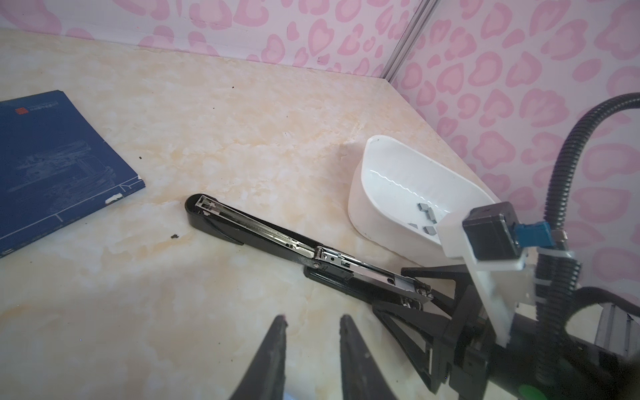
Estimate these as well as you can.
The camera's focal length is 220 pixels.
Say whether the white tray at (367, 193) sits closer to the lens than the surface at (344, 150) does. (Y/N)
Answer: Y
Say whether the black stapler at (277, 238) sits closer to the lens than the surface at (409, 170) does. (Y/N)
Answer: Y
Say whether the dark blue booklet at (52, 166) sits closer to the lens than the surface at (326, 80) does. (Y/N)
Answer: Y
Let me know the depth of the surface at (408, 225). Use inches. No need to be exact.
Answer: approx. 10 in
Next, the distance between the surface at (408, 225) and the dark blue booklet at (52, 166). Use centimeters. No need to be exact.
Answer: approx. 36 cm
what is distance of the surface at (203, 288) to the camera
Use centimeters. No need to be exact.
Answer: approx. 21 cm
